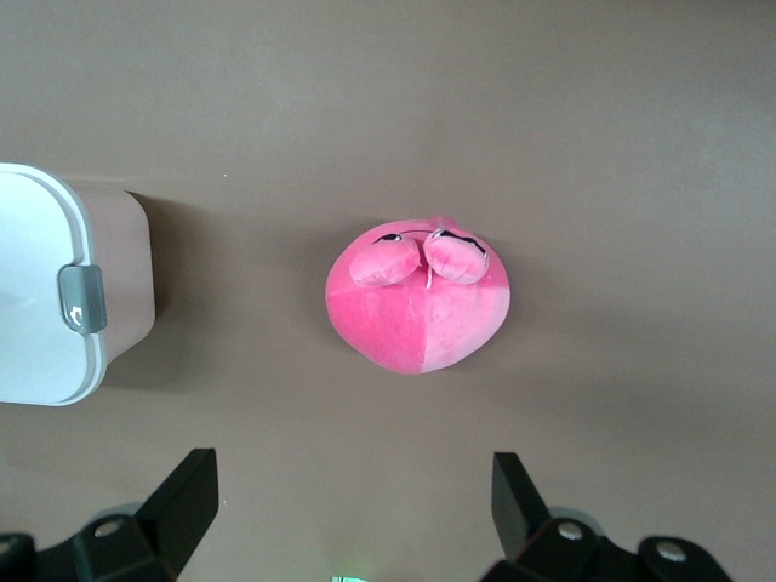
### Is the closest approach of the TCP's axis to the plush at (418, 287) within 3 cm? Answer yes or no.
no

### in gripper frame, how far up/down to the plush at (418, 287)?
Go 3.5 cm up.

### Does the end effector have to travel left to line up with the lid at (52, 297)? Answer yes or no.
yes

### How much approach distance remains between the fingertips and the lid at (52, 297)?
About 27.6 cm along the axis.

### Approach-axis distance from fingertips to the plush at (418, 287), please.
Estimated 25.5 cm.

